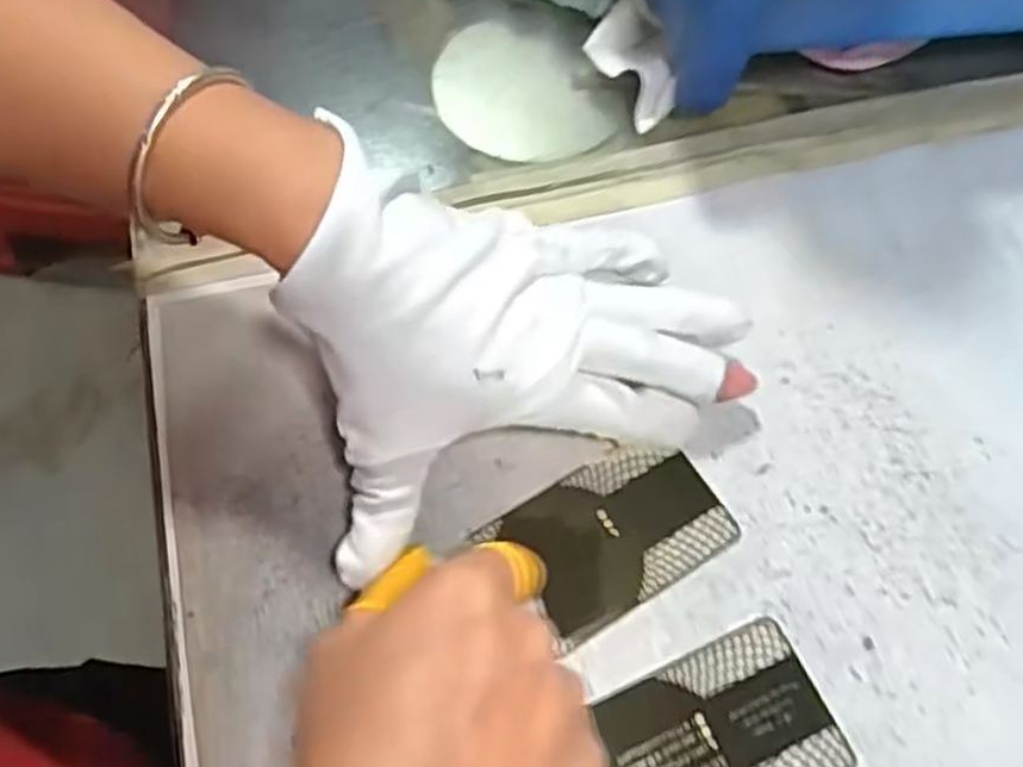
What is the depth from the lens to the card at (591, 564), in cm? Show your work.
Edges: (544, 609), (717, 496)
Real size parallel to the image plane ≈ 7.2 cm
Size in the image = √((717 − 544)² + (609 − 496)²) = 207 px
Focal length ≈ 880 px
Distance from the camera = focal length × real size ÷ size in the image = 880 × 7.2 ÷ 207 = 30.6 cm
